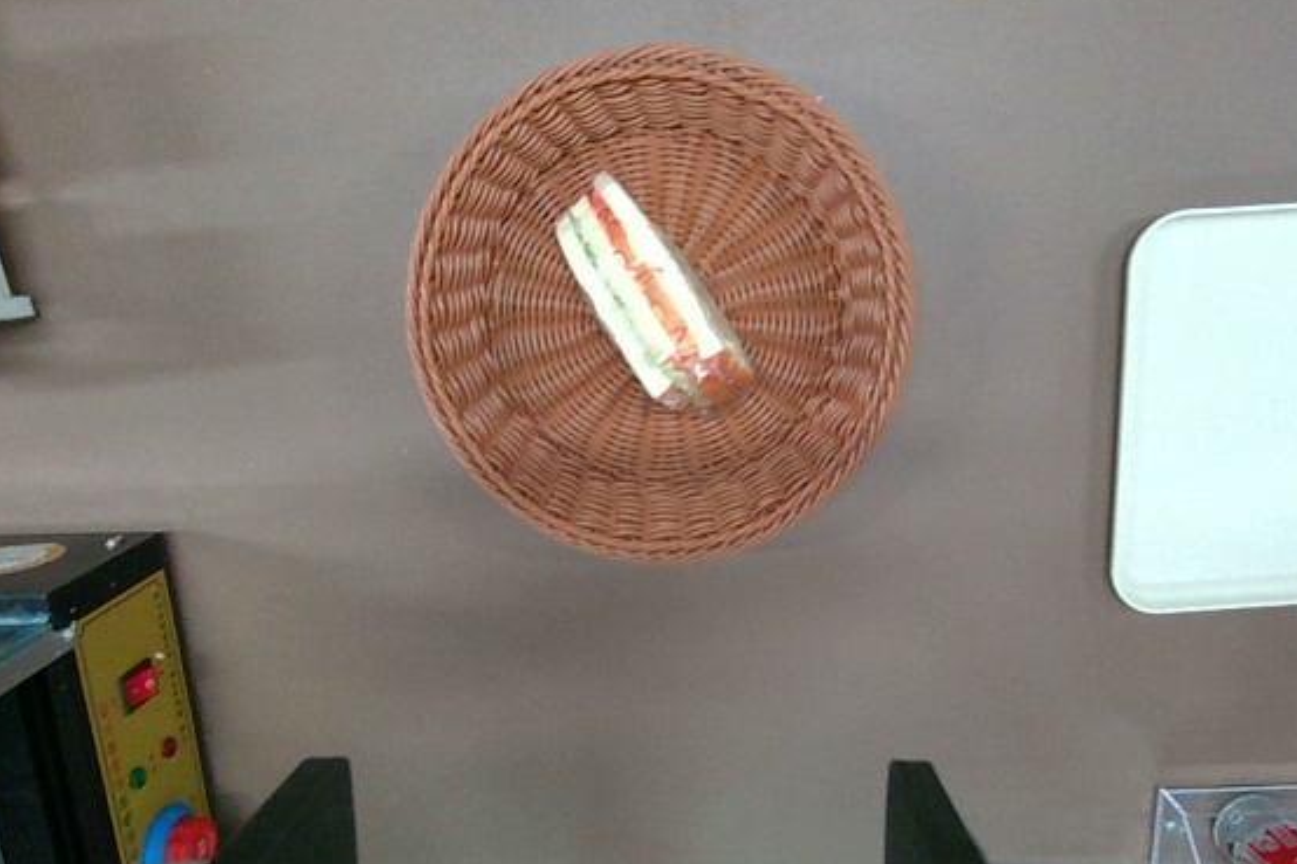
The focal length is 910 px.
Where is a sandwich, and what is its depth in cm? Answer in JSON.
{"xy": [654, 293], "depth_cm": 47.3}
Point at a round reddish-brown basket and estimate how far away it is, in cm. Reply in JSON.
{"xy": [502, 401], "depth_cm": 57.2}
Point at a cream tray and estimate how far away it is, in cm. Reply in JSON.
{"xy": [1286, 401], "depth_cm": 58.7}
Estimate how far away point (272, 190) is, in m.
0.559
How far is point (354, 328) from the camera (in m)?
0.581
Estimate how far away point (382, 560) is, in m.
0.621
